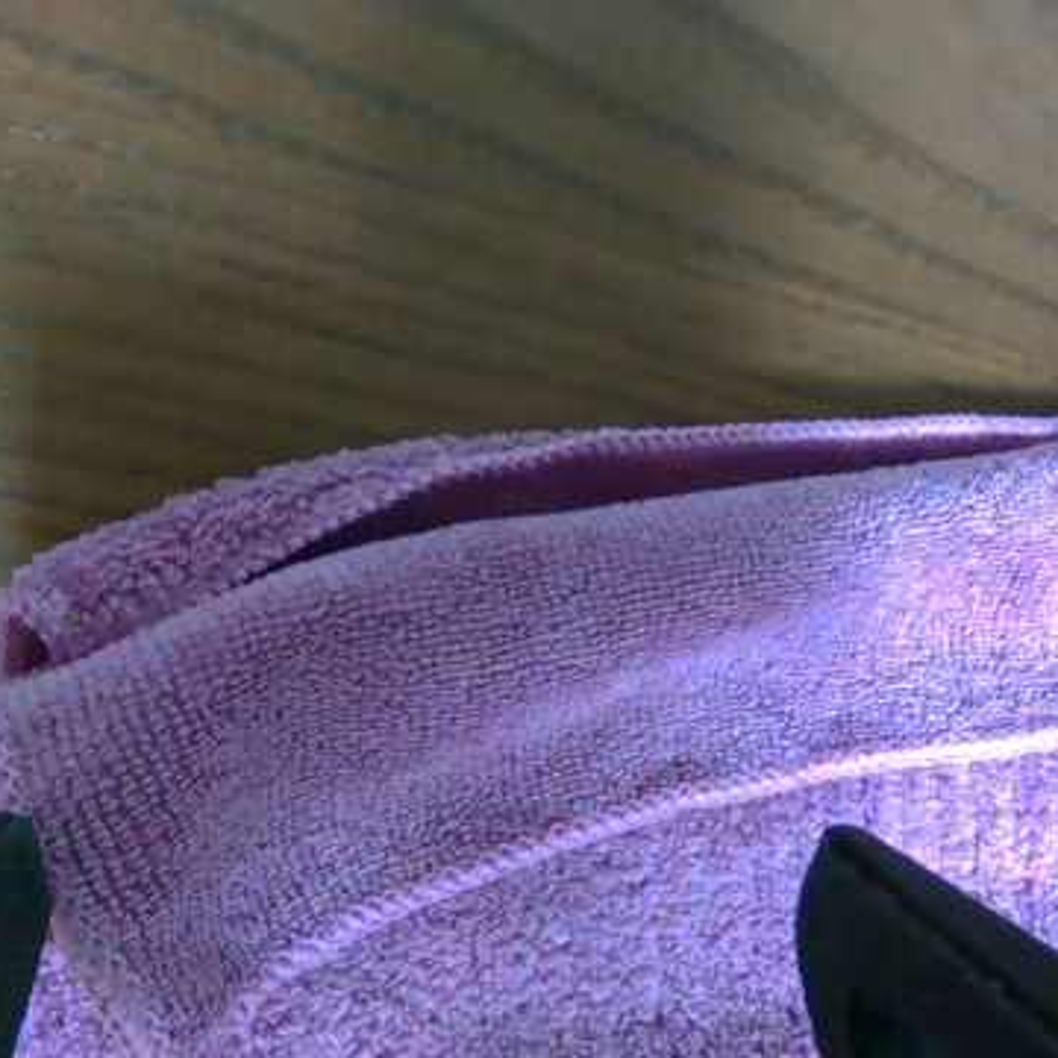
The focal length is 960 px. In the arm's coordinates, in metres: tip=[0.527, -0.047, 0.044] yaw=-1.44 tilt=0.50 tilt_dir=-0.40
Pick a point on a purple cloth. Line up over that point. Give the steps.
Purple cloth: at (439, 715)
Where the gripper would land: (351, 789)
Gap right in the picture ≈ 0.011 m
Gap up in the picture ≈ 0.009 m
Picture right, in the arm's axes = (cos(yaw), sin(yaw)) = (cos(-1.44), sin(-1.44)) = (0.130, -0.991)
Picture up, in the arm's axes = (-sin(yaw), cos(yaw)) = (0.991, 0.130)
Move = gap right × picture right + gap up × picture up = 0.011 × (0.130, -0.991) + 0.009 × (0.991, 0.130) = (0.010, -0.010) m
New position = tip + move = (0.527, -0.047) + (0.010, -0.010) = (0.537, -0.057) m
Length of the move = √(0.010² + (-0.010)²) = 0.014 m
Lined up before the move (within 0.02 m)? 0.014 < 0.02, so yes
